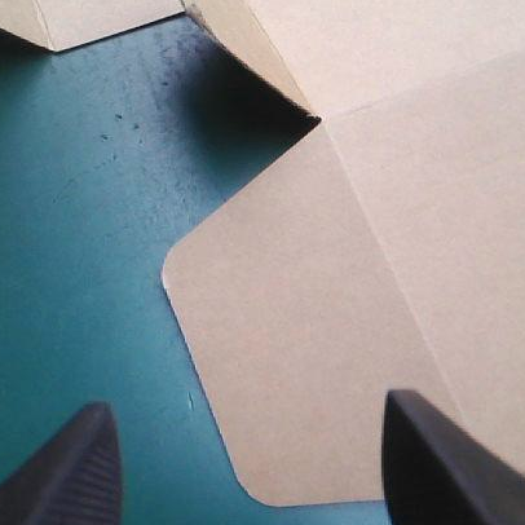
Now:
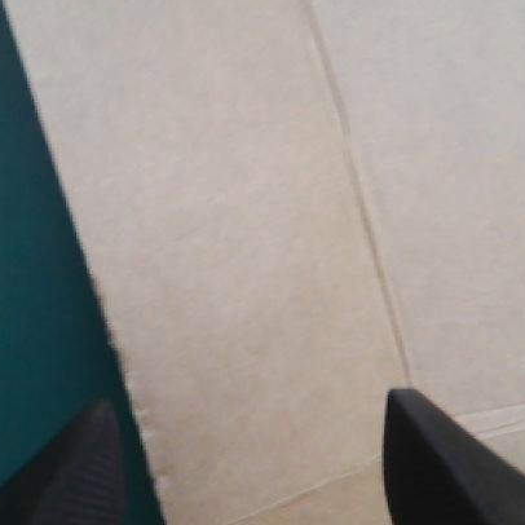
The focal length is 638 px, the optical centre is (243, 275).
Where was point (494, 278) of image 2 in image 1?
[343, 239]
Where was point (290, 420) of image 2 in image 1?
[189, 353]
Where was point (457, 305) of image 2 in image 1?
[317, 260]
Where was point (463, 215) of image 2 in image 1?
[316, 196]
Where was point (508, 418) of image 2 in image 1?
[365, 345]
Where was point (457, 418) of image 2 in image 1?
[324, 346]
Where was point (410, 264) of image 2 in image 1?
[280, 231]
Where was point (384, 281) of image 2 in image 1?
[261, 243]
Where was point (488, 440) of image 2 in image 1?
[350, 363]
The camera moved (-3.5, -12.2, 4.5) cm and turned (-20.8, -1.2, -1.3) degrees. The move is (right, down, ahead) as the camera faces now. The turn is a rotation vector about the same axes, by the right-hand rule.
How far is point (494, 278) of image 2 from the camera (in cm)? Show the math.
In image 1: (343, 239)
Lens distortion: small
With the camera's turn undone = (343, 239) rotated by (20.8, 1.2, 1.3) degrees = (371, -7)
Shift in y = -7 - 278 = -285 px
Pixels from centre = -7 - 275 = -282 px
Depth = (focal length * move down - pixels from centre * move ahead) / shift = (638 * (-12.2) - (-282) * 4.5) / (-285) = (-7783.6 - (-1269)) / (-285) = -6514.6 / (-285) = 22.9 cm
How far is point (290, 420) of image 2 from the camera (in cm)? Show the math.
In image 1: (189, 353)
Lens distortion: small
With the camera's turn undone = (189, 353) rotated by (20.8, 1.2, 1.3) degrees = (202, 117)
Shift in y = 117 - 420 = -303 px
Pixels from centre = 117 - 275 = -158 px
Depth = (focal length * move down - pixels from centre * move ahead) / shift = (638 * (-12.2) - (-158) * 4.5) / (-303) = (-7783.6 - (-711)) / (-303) = -7072.6 / (-303) = 23.3 cm
